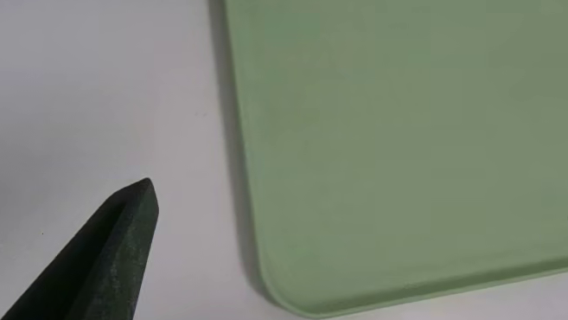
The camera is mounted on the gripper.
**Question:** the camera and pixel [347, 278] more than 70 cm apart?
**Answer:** no

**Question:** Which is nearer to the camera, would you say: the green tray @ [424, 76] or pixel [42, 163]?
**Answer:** pixel [42, 163]

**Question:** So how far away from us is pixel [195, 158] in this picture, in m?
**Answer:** 0.305 m

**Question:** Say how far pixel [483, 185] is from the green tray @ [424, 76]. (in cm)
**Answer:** 7.8 cm

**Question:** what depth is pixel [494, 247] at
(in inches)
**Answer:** 13.4 in

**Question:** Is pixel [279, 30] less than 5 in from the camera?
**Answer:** no

